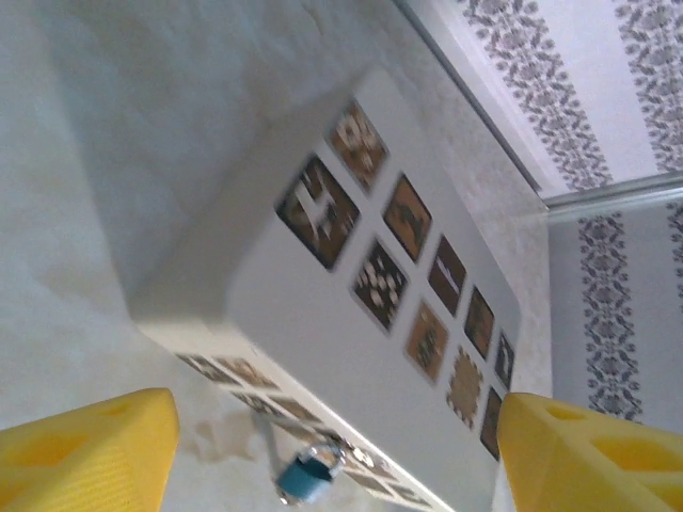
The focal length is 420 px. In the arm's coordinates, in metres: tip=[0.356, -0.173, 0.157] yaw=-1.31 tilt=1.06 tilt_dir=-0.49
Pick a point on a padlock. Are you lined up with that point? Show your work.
Padlock: at (307, 476)
Spot straight below the gripper: (89, 384)
Error right in the image ≈ 0.105 m
Error up in the image ≈ -0.050 m
Image right, in the arm's axes = (cos(yaw), sin(yaw)) = (cos(-1.31), sin(-1.31)) = (0.258, -0.966)
Image up, in the arm's axes = (-sin(yaw), cos(yaw)) = (0.966, 0.258)
Move = error right × image right + error up × image up = 0.105 × (0.258, -0.966) + (-0.050) × (0.966, 0.258) = (-0.021, -0.114) m
Goal = tip + move = (0.356, -0.173) + (-0.021, -0.114) = (0.335, -0.287) m
Length of the move = √((-0.021)² + (-0.114)²) = 0.116 m
Lined up (within 0.02 m)? 0.116 ≥ 0.02, so no
